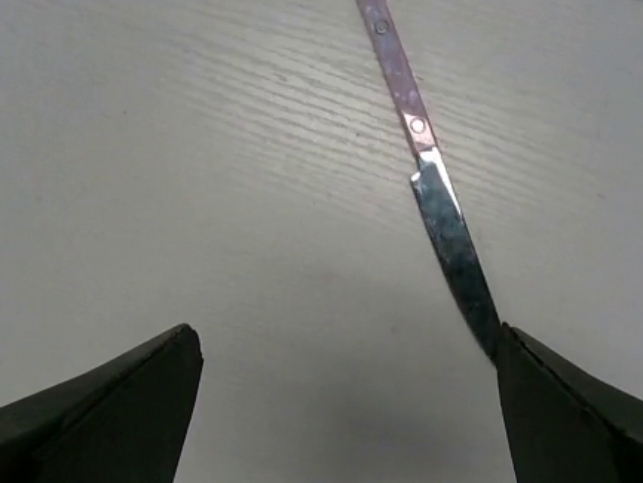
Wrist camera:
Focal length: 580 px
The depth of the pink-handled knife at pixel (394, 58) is 262 mm.
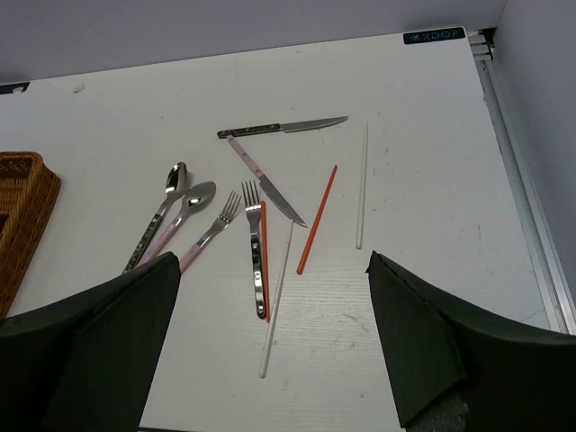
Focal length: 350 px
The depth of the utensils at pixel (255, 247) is 517 mm.
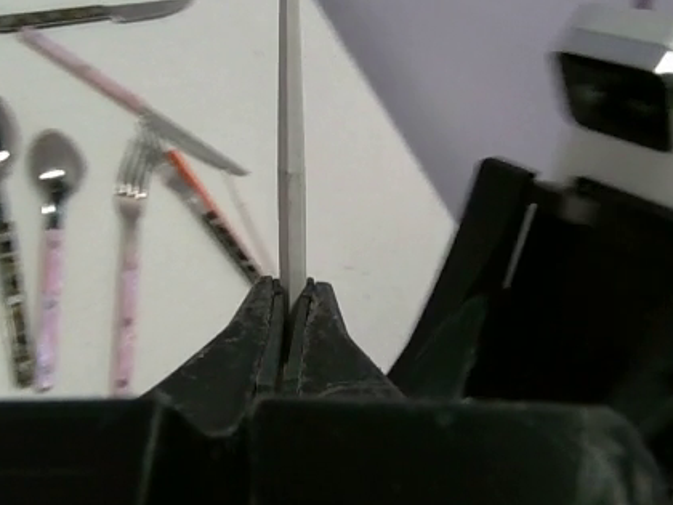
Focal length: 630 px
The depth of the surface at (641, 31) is 195 mm.
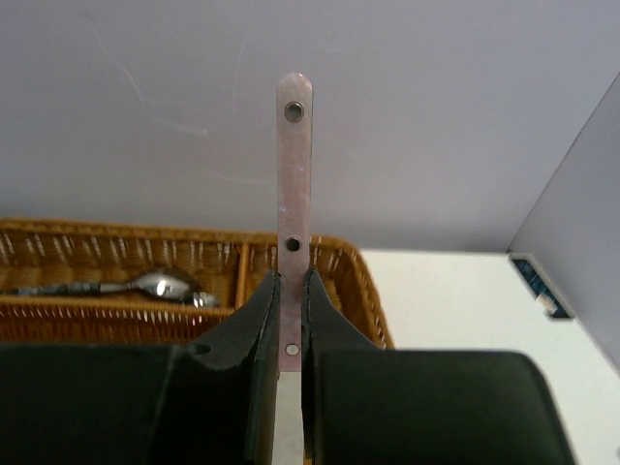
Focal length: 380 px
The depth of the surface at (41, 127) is 396 mm.
